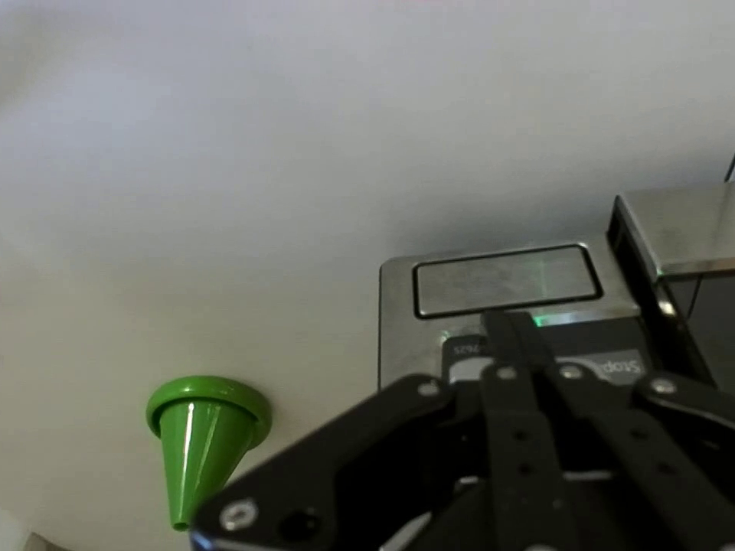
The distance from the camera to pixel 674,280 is 17cm.
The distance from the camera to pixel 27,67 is 20cm.
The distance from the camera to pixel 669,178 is 22cm.
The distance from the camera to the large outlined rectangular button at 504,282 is 19cm.
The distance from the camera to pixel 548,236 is 24cm.
